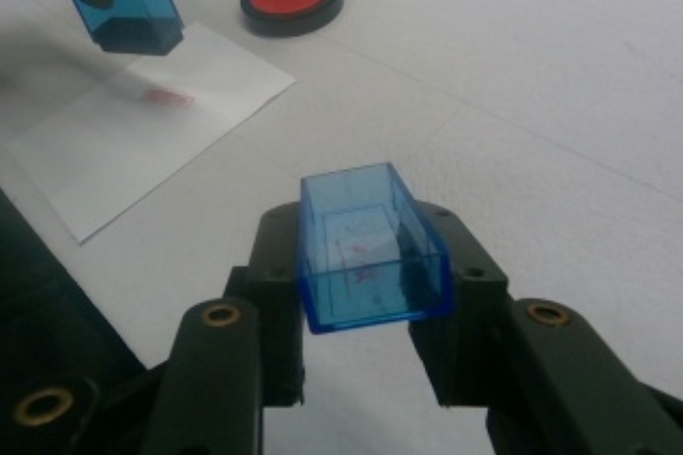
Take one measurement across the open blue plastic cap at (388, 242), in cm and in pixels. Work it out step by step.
Real size ≈ 2.5 cm
Edges: (296, 256), (439, 235)
Apparent size = √((439 − 296)² + (256 − 235)²) = 145 px
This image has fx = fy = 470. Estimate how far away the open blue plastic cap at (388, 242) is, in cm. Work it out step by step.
Distance = focal length × real size / apparent size = 470 × 2.5 / 145 = 8.1 cm
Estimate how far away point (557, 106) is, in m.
0.236
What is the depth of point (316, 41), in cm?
29.4
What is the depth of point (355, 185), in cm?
12.5
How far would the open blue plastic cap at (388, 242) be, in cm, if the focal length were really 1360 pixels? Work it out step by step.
Distance = focal length × real size / apparent size = 1360 × 2.5 / 145 = 23.4 cm
